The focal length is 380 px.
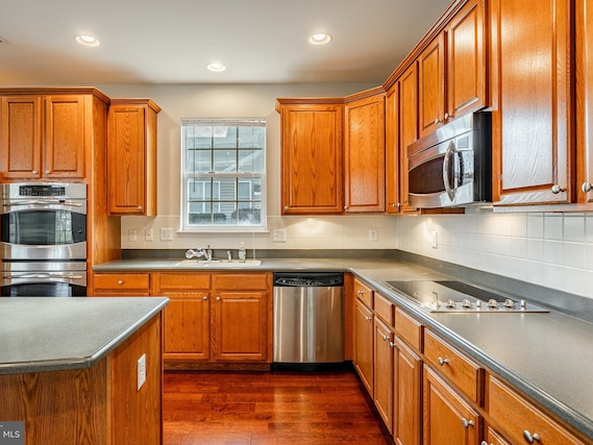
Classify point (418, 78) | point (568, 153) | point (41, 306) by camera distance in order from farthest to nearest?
point (418, 78)
point (41, 306)
point (568, 153)

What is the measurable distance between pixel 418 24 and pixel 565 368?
2445mm

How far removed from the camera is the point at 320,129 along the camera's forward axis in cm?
346

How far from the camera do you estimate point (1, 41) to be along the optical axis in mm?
2845

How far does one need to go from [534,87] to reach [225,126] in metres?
2.99

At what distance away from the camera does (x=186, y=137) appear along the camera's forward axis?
3803mm

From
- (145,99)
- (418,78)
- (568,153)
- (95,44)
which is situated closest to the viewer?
(568,153)

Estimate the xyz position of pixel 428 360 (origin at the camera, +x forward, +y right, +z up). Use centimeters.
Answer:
(164, 56, -59)

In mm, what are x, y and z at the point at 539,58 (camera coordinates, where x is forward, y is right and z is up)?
(1272, 794, 536)

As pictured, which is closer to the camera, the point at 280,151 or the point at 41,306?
the point at 41,306

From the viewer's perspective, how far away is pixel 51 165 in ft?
10.3

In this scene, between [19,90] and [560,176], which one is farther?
[19,90]

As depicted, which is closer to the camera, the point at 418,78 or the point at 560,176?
the point at 560,176

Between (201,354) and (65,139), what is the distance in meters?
2.14

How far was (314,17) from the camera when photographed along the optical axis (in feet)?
8.42

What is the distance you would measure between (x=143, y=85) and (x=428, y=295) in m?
3.31

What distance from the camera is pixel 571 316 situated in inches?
63.0

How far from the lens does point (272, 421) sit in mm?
2463

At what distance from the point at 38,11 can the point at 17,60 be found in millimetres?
1012

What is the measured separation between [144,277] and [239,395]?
1.23 m

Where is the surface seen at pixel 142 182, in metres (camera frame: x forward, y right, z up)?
(3.42, -1.40, 0.36)

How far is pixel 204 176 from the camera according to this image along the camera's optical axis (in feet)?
12.5

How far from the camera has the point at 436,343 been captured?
1563 millimetres
